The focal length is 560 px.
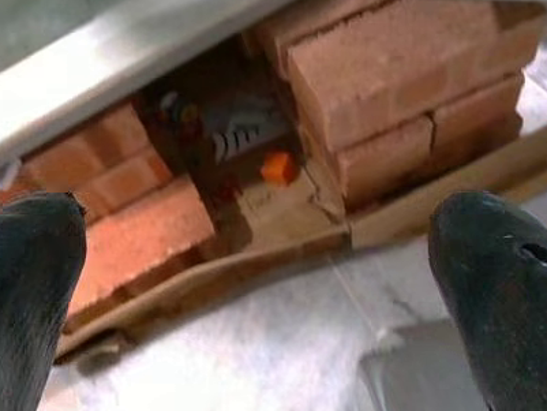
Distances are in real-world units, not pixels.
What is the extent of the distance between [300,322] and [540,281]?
0.546 m

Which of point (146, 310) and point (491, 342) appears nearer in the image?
point (491, 342)

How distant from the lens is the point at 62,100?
0.484 meters

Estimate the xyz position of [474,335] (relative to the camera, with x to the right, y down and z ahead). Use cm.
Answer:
(3.2, 2.1, 9.1)

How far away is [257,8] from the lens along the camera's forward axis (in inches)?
19.96

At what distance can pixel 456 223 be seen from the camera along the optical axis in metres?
0.096

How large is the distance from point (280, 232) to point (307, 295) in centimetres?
8.0

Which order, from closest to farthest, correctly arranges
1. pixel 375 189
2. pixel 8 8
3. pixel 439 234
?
pixel 439 234 → pixel 8 8 → pixel 375 189

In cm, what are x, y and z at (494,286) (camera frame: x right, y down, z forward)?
(3.2, 1.2, 8.3)

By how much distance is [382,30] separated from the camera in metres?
0.512

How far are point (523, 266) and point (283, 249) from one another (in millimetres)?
508

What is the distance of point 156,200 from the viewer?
62.5 centimetres

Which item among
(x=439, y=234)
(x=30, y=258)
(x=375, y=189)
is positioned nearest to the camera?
(x=30, y=258)

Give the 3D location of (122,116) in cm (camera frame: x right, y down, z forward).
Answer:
(-15.1, -8.8, 53.5)

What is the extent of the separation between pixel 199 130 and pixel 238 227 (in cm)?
16.0

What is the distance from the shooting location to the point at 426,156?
57.9 centimetres

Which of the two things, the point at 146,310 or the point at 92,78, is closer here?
the point at 92,78

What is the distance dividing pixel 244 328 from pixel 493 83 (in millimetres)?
356

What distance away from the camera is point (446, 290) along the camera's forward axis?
100mm

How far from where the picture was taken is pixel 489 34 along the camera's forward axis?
48.7 centimetres

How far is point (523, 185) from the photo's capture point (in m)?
0.633

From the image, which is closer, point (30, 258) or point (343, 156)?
point (30, 258)

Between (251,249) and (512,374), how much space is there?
57.0 centimetres
